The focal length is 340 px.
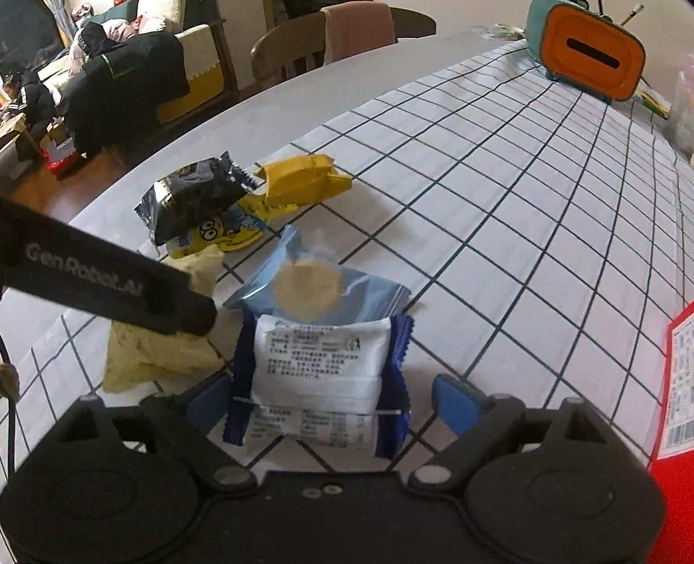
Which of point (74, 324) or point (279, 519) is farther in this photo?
point (74, 324)

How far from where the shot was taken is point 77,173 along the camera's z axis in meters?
1.522

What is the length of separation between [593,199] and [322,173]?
24.6 cm

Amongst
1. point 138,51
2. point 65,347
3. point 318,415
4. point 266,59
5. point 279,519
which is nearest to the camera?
point 279,519

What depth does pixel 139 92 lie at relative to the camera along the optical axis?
115.6 cm

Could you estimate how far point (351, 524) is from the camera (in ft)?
0.144

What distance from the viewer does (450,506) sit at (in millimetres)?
47

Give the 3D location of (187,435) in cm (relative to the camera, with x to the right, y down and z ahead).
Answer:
(-3.5, 3.4, 6.4)

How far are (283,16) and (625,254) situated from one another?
11.615 ft

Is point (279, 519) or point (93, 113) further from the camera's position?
point (93, 113)

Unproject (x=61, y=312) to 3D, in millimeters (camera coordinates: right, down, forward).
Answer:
(-210, 20, 185)

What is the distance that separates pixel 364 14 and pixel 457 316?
64.9 cm

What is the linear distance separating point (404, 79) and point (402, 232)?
262 millimetres

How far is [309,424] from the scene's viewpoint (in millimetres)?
136

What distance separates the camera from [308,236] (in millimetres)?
217

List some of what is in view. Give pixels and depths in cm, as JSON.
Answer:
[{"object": "white-and-blue plastic snack packet", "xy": [318, 366], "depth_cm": 14.1}]

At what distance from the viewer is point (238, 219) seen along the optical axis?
21.4 cm

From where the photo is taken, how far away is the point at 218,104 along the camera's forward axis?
64.52 inches
